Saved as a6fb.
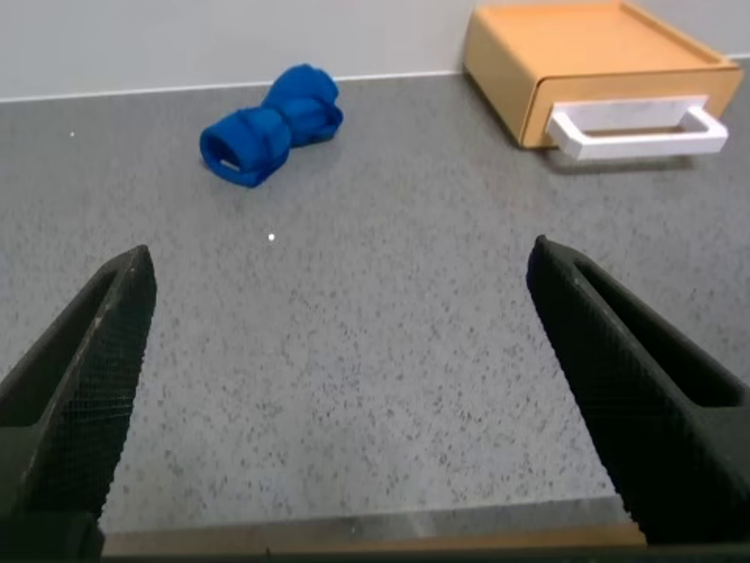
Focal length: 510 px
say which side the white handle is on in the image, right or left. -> right
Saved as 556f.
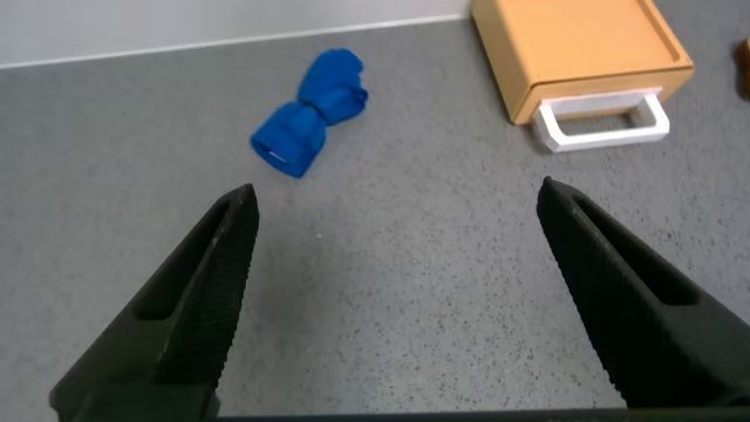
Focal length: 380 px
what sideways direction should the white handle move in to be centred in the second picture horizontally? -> left
